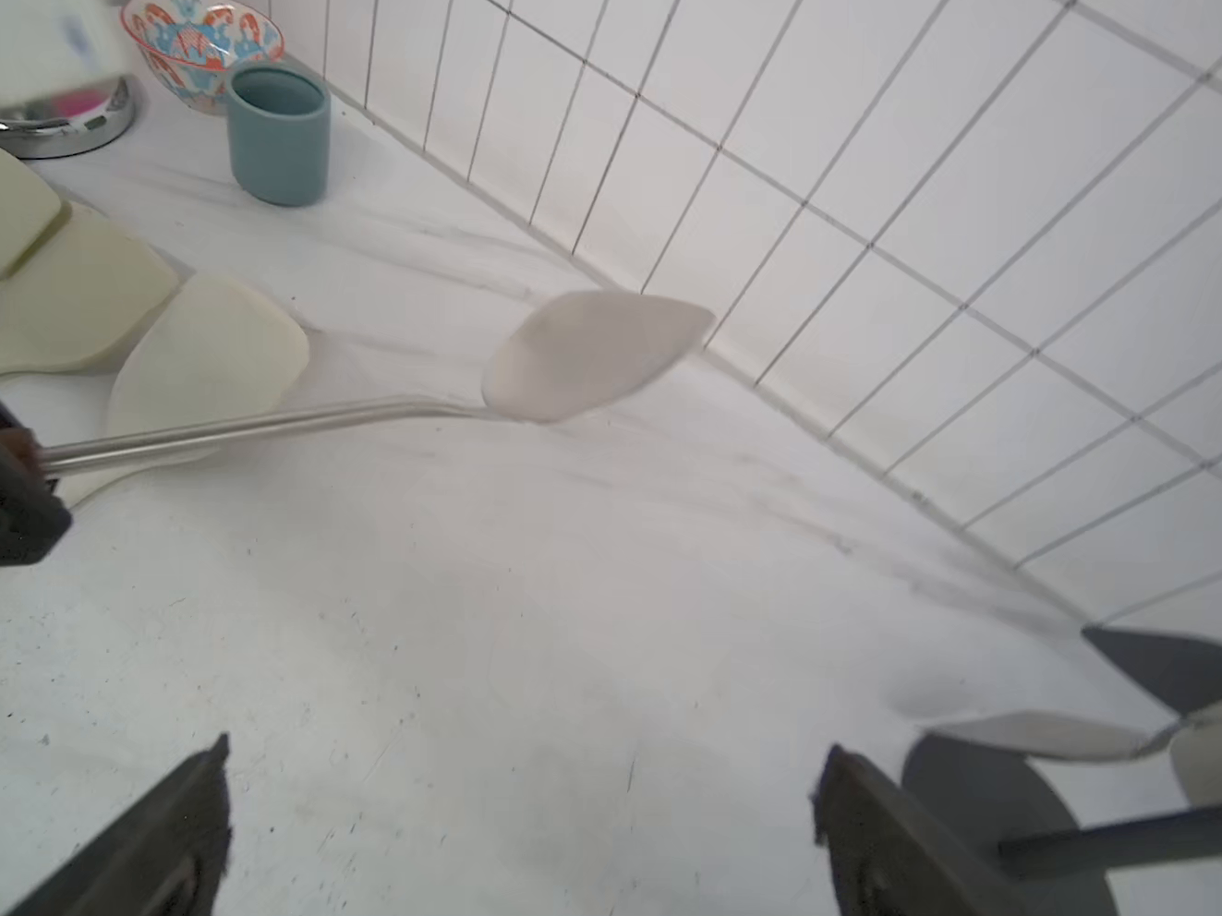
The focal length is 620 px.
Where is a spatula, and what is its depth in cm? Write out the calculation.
Position in the image: (82, 294)
Edges: (18, 267), (110, 354)
Size in pixels = sqrt((110 - 18)**2 + (354 - 267)**2) = 127 px
Physical size ~ 7.6 cm
Depth = focal length * physical size / size in pixels = 620 * 7.6 / 127 = 37.1 cm
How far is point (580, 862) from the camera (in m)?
0.300
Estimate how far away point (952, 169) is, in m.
0.421
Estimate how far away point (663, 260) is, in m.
0.565
